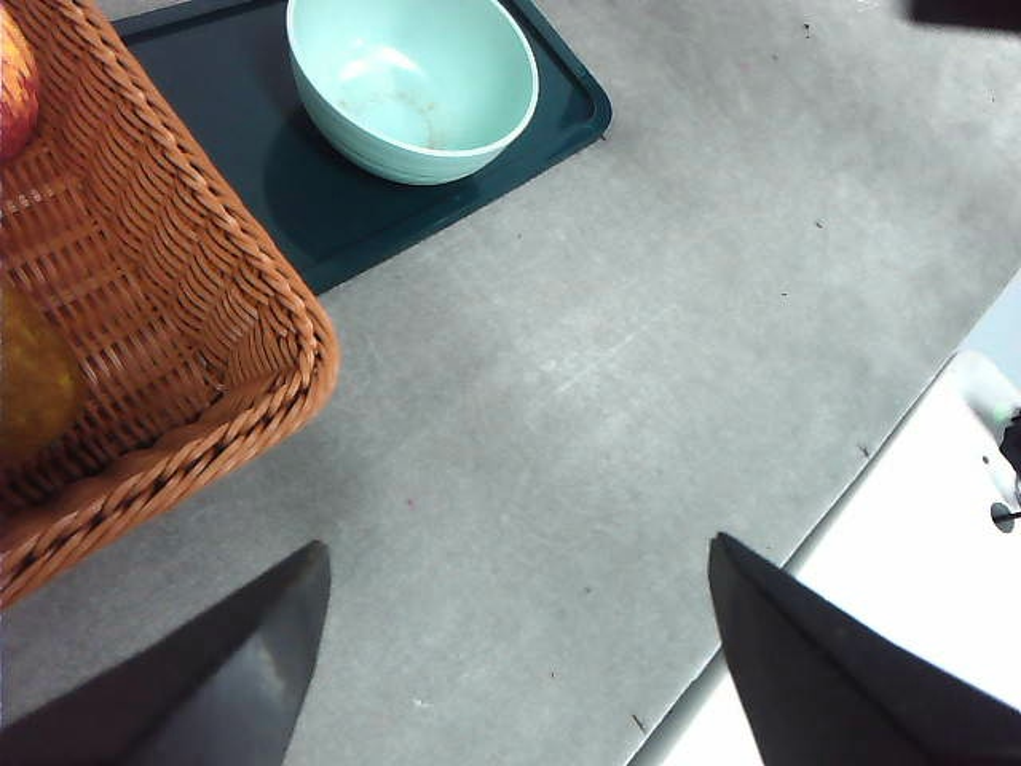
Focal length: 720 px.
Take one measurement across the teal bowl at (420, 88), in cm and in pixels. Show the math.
True size ≈ 11.3 cm
Opposite edges: (300, 92), (538, 92)
Size in the image = 538 − 300 = 238 px
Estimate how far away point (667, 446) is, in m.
0.39
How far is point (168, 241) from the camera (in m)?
0.29
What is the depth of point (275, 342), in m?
0.27
